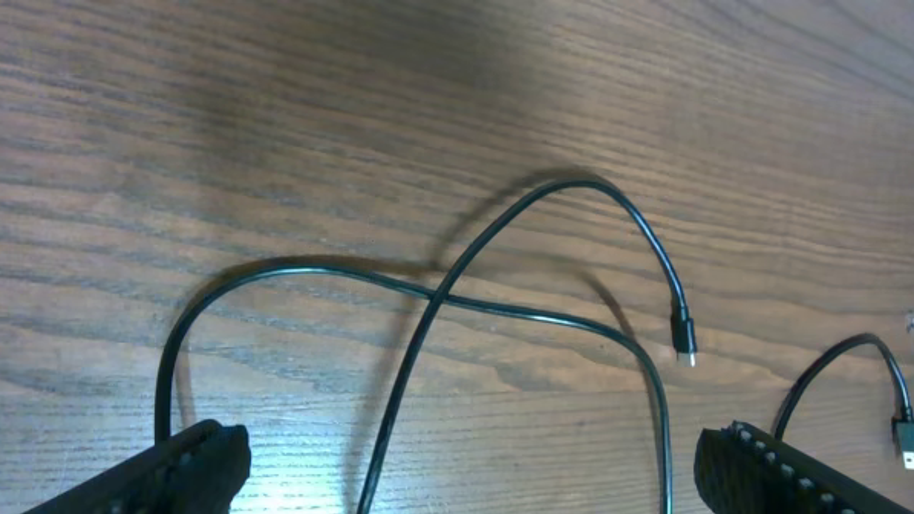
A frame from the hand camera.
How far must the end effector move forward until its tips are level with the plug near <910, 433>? 18.8 cm
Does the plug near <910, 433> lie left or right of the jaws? Right
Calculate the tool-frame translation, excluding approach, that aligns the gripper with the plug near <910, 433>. Right by 30.0 cm, down by 17.6 cm
